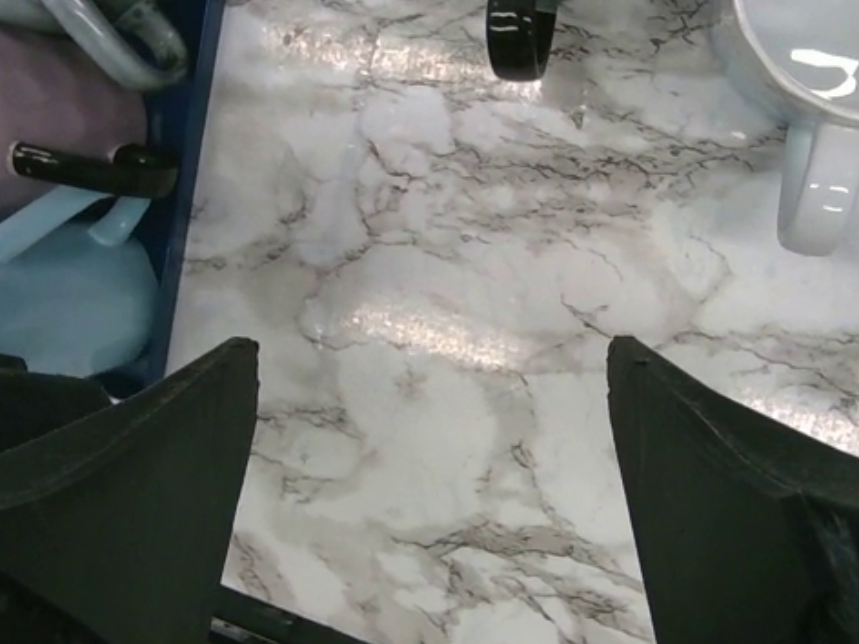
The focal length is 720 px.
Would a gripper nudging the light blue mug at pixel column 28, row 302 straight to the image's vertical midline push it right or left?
Right.
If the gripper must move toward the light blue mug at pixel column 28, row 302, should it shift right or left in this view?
Left.
